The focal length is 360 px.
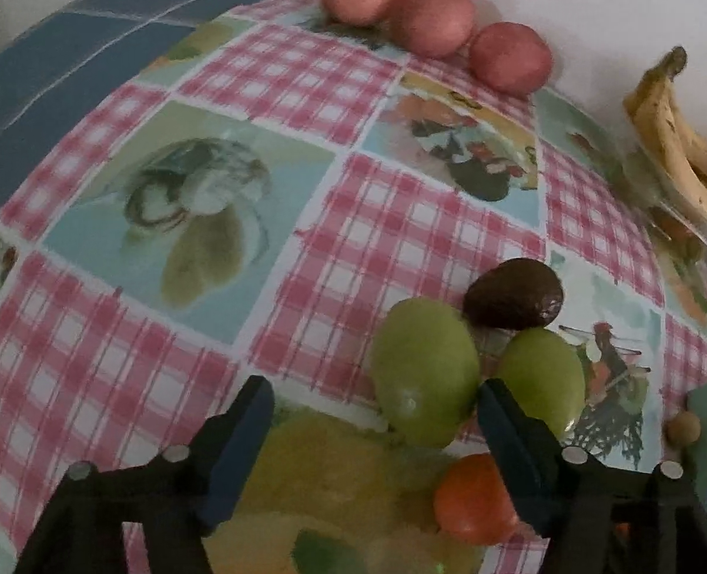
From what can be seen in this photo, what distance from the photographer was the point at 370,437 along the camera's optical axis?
5.06 inches

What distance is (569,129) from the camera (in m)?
0.287

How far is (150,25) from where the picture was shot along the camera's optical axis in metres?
0.226

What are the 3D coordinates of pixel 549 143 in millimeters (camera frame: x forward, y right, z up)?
(255, 163, 121)

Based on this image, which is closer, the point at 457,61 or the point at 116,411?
the point at 116,411

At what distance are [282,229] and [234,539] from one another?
5.12 inches

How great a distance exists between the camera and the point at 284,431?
123 millimetres

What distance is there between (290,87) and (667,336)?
31.8 centimetres

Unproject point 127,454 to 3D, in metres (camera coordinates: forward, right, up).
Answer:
(0.104, -0.084, -0.061)

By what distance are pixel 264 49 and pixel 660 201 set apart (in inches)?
13.52

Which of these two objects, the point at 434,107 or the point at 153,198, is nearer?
the point at 153,198

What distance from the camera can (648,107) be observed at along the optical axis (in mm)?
196

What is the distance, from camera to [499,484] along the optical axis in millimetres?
101

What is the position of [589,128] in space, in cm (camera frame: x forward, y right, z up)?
(30.5, 25.5, 17.4)

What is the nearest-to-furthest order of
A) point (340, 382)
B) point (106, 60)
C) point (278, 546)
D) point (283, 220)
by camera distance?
1. point (278, 546)
2. point (340, 382)
3. point (283, 220)
4. point (106, 60)

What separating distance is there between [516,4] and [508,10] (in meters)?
0.011

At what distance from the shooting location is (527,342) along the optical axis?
0.131 meters

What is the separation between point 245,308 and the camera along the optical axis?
0.140m

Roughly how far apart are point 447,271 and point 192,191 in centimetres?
12.9

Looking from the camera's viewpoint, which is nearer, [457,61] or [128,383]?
[128,383]

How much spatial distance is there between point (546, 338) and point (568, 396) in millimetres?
25

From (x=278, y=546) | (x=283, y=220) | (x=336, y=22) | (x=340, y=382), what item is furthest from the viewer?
(x=336, y=22)

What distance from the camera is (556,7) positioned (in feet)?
0.818
